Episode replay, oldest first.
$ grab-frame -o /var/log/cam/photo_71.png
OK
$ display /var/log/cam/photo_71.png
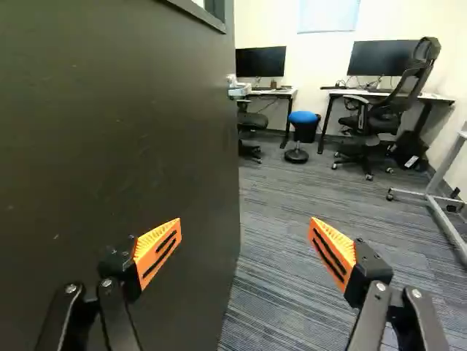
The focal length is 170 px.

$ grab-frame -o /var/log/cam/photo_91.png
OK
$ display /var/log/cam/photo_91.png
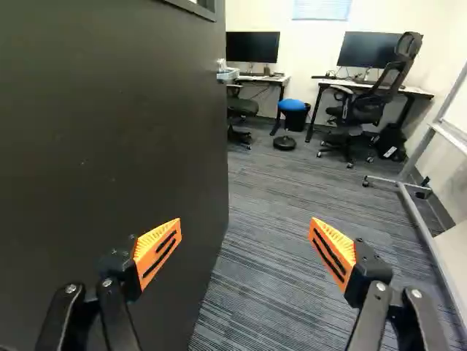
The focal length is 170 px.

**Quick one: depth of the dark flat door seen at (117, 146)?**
26.4 centimetres

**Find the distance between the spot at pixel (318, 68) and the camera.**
255.0 centimetres

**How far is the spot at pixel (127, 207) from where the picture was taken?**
30.6 centimetres

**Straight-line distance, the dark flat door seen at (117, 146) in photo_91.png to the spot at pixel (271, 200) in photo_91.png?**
138.6 centimetres

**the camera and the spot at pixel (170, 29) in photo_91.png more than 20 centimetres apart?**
yep

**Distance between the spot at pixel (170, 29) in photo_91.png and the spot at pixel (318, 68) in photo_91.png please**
290.4 centimetres

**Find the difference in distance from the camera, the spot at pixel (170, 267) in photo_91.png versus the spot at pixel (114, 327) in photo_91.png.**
41.9 centimetres

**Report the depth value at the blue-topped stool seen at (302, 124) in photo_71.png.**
197.1 centimetres

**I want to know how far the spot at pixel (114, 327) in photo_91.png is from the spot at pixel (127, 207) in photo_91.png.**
26.3 centimetres

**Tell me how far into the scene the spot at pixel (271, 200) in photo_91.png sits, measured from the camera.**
155.1 centimetres

